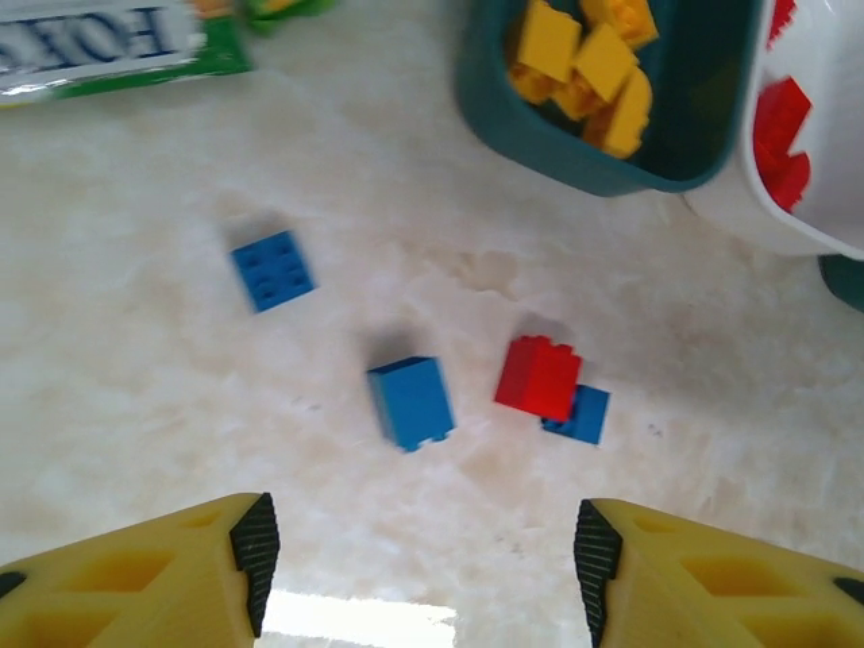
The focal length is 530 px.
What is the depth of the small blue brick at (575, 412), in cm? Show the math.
Physical span ≈ 3.1 cm
Edges: (569, 437), (584, 385)
Apparent span = √((584 − 569)² + (437 − 385)²) = 54 px
Depth = focal length × physical span / apparent span = 530 × 3.1 / 54 = 30.4 cm
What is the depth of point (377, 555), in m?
0.29
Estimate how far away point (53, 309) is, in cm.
23.7
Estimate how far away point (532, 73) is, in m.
0.30
